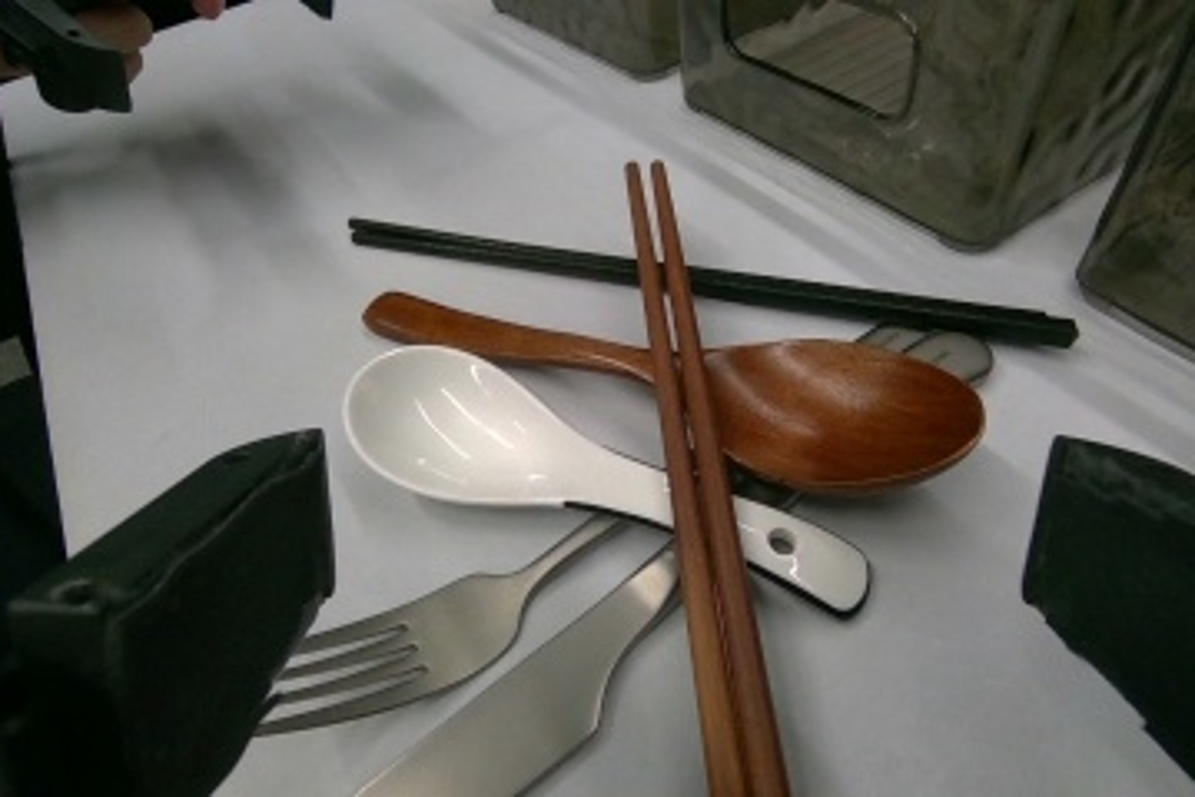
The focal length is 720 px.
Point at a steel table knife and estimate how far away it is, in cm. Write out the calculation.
Position in the image: (532, 712)
Endpoints: (511, 671), (574, 752)
Apparent size = sqrt((574 - 511)^2 + (752 - 671)^2) = 103 px
Actual size ≈ 2.0 cm
Distance from the camera = focal length * actual size / apparent size = 720 * 2.0 / 103 = 14.0 cm
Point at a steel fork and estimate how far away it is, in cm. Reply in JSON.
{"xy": [449, 639], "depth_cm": 16.0}
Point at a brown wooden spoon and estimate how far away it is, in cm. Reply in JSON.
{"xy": [831, 406], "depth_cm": 16.6}
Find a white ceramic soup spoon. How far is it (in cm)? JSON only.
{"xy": [466, 436], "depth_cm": 18.6}
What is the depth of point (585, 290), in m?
0.237
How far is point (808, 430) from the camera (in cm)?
16.4
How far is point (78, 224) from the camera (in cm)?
31.9
